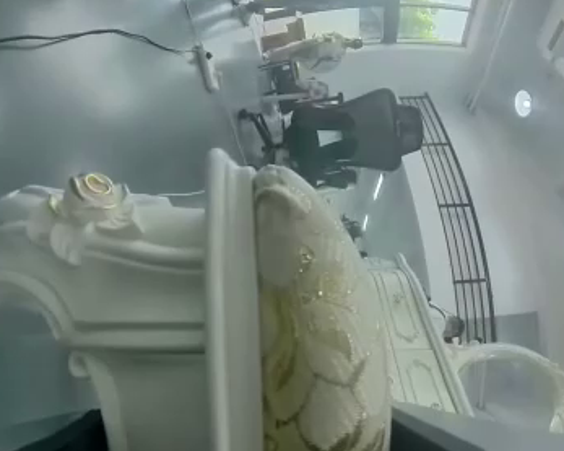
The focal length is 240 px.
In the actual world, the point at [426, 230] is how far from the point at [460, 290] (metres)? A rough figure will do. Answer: around 1.2 m
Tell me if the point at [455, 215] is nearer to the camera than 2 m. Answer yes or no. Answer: no
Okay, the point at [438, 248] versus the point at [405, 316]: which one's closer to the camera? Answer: the point at [405, 316]
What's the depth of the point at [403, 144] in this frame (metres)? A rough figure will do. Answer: around 1.6 m
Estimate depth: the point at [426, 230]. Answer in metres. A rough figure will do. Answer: around 4.4 m
